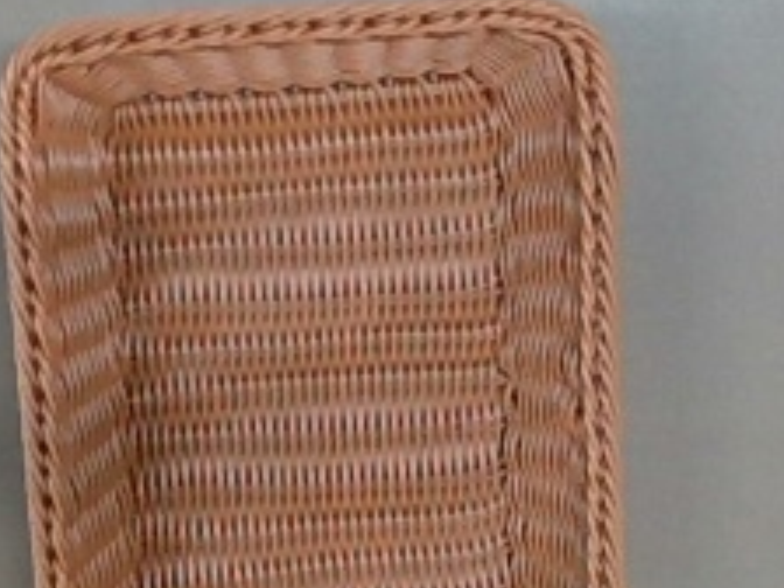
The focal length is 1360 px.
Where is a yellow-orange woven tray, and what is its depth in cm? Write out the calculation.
Pixel: (309, 232)
Edge pixels: (27, 427), (617, 390)
Span in pixels = √((617 − 27)² + (427 − 390)²) = 591 px
Real span ≈ 24.3 cm
Depth = focal length × real span ÷ span in pixels = 1360 × 24.3 ÷ 591 = 55.9 cm
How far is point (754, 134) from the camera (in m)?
0.597
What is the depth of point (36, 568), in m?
0.570
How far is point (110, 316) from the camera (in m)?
0.600
